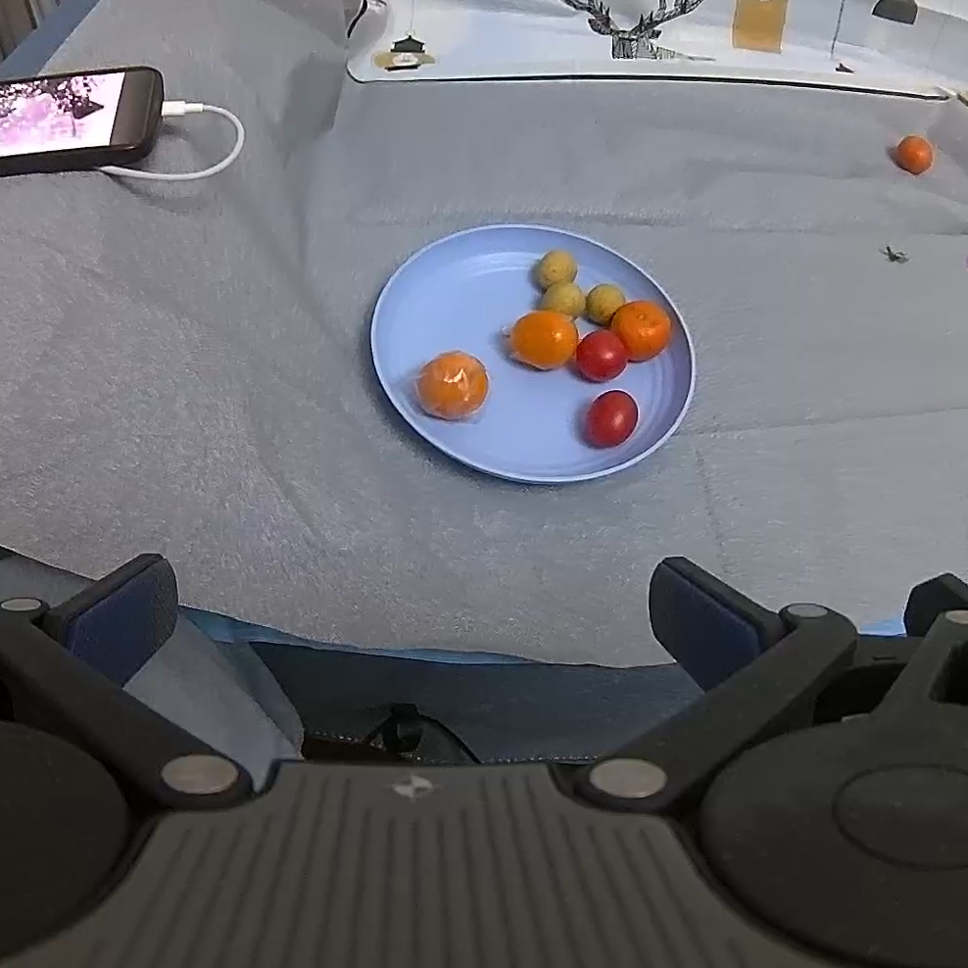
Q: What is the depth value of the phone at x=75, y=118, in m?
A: Roughly 0.334 meters.
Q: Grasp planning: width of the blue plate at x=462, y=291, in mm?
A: It measures about 198 millimeters.
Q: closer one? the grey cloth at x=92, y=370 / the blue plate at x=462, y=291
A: The nearer one is the grey cloth.
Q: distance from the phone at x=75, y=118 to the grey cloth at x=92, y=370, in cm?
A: Looks like 14.5 centimeters.
